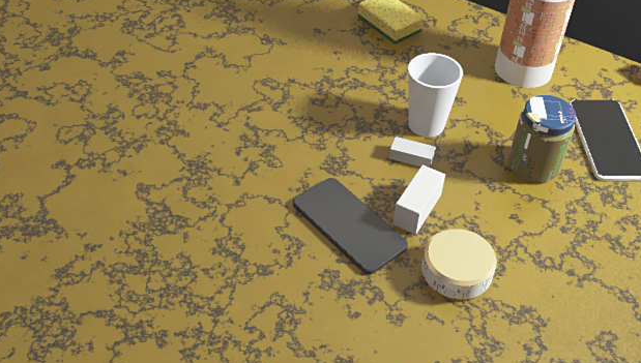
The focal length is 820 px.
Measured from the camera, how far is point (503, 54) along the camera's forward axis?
1223mm

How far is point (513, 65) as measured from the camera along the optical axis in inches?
47.90

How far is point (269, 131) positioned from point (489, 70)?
364 millimetres

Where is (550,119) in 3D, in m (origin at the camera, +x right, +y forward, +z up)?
(0.292, 1.034, 0.079)

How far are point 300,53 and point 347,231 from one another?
0.369 meters

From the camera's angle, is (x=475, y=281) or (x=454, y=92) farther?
(x=454, y=92)

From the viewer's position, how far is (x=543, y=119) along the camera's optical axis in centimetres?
103.4

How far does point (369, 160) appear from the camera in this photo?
111.7cm

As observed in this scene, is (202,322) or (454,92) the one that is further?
(454,92)

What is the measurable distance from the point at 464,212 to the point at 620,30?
682 millimetres

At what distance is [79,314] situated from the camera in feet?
3.066

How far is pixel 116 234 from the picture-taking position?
3.331 ft

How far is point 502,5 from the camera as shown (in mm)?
1631

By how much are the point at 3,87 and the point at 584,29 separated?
41.22 inches

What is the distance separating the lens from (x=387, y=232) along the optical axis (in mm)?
1021

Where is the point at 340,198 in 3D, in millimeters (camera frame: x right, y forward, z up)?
(25, 1057, -21)

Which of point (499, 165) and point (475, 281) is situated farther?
point (499, 165)

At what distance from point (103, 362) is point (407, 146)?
1.572 feet

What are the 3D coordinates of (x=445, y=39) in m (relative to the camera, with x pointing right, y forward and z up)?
(0.201, 1.309, 0.228)

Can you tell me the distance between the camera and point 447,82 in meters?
1.136

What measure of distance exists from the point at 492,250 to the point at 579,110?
336mm
